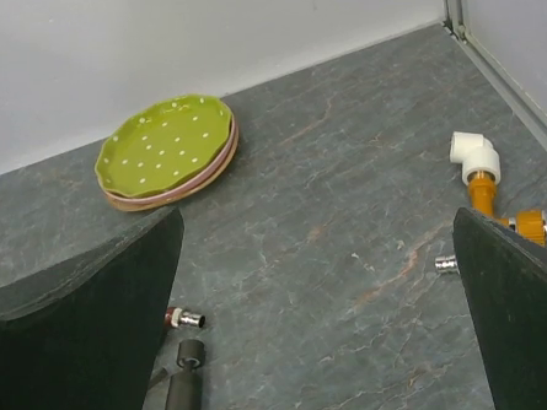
<question>If the camera-carrying gripper advances 100 mm, do the fingertips stop short of the point even with the orange tap near x=487, y=187? Reply YES or NO.</question>
<answer>YES.</answer>
<question>Relative to the orange tap near x=487, y=187, where is the grey tap near x=183, y=386 along the camera's left/right, up/down and forward/back axes? No need to be exact.</question>
<answer>282 mm left / 169 mm down / 57 mm back.</answer>
